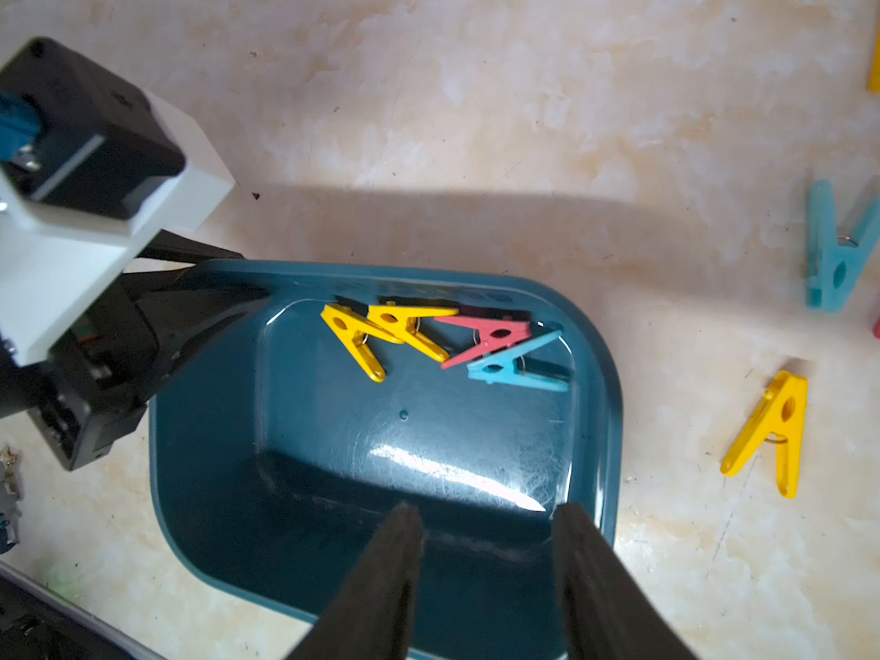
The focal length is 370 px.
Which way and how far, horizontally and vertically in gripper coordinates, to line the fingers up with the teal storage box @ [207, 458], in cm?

left 17.4, down 8.7

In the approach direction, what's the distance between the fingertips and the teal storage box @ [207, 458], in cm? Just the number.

11.0

